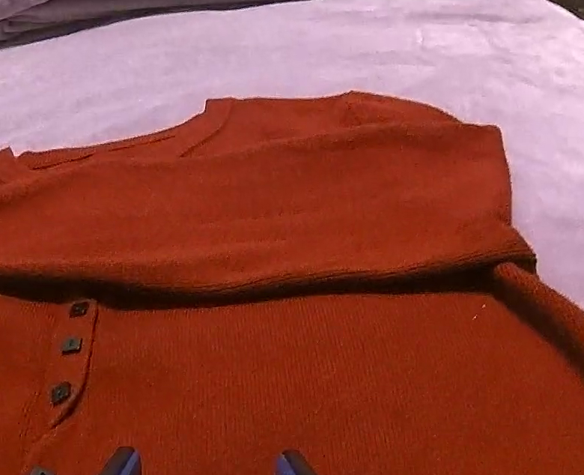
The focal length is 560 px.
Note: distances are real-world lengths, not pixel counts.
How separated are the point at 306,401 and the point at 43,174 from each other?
253 mm

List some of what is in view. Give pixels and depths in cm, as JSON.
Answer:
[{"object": "chest", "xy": [199, 241], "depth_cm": 28.5}, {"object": "dark buttons", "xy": [73, 342], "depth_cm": 23.0}, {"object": "sweater", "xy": [237, 391], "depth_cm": 21.1}]

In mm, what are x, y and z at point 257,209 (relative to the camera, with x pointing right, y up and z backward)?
(-19, 16, -309)

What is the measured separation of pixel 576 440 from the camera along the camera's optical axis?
18.1 cm

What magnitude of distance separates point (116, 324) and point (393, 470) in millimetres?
140

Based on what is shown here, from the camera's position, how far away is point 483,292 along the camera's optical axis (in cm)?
25.1

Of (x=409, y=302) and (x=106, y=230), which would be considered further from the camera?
(x=106, y=230)

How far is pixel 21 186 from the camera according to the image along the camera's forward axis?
0.34 m

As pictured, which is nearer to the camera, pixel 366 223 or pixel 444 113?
pixel 366 223

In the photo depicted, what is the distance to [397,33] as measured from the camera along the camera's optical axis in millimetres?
586

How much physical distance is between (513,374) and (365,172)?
0.15 meters

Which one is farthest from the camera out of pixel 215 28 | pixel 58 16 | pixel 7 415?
pixel 58 16

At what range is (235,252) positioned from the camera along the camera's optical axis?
0.27 m

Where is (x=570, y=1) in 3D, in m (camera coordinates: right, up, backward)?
(1.642, 1.420, -2.747)

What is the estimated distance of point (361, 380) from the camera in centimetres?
21.3

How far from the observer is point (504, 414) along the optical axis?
19.5 cm

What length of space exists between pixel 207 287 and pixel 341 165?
0.12 meters

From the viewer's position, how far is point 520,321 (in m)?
0.23
